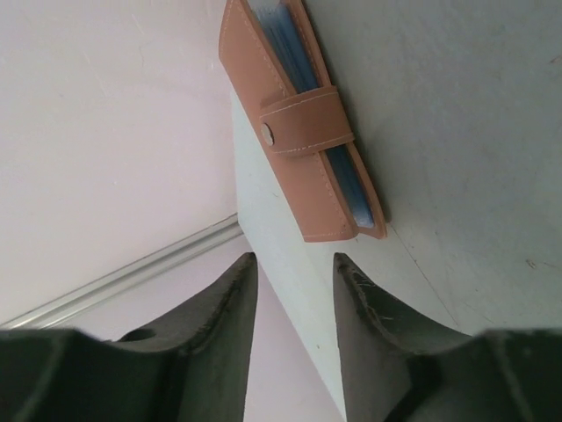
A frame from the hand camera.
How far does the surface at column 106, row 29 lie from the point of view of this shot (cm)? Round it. 22
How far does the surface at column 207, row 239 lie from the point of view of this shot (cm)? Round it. 61
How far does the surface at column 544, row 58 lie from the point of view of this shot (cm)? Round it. 6
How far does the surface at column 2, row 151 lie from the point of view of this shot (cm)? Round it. 26
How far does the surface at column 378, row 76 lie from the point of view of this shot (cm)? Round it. 11
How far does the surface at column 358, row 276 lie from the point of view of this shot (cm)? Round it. 11
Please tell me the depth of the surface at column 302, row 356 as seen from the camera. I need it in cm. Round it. 57
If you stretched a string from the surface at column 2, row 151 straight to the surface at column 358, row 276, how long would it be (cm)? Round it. 26
